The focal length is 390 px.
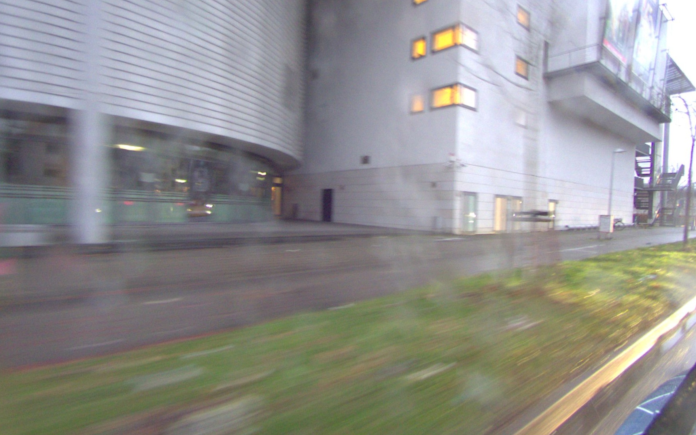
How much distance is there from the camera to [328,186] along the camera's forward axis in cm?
2742

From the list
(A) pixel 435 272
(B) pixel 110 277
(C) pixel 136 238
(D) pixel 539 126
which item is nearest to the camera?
(B) pixel 110 277

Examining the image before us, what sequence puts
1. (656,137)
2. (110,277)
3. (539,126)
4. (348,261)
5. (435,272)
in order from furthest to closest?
1. (656,137)
2. (539,126)
3. (348,261)
4. (435,272)
5. (110,277)

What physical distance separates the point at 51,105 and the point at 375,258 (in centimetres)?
956

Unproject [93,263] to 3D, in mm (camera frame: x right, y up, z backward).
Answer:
(-4915, -864, -7405)

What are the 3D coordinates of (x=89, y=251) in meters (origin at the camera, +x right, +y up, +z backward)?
(-5.91, -0.76, -8.76)

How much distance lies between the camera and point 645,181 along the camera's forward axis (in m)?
45.8

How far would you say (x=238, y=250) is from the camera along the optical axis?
10.3 metres

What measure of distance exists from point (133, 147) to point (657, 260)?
1608 centimetres

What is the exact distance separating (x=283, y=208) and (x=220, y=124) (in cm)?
1783

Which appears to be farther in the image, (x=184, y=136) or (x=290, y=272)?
(x=184, y=136)

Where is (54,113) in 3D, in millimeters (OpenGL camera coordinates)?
(-8683, 2965, -11265)

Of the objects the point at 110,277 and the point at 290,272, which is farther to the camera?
the point at 290,272

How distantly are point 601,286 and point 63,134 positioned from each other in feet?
47.5

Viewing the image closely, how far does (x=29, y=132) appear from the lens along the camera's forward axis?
1144 centimetres

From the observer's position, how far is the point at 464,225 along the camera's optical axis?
67.1ft

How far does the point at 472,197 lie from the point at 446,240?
20.1ft

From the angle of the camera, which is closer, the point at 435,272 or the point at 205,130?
the point at 435,272

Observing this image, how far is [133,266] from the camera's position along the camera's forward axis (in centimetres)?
744

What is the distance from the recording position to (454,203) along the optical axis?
19.9 m

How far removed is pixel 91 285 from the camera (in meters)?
5.81

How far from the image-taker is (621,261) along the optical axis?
399 inches

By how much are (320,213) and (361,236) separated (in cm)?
1319
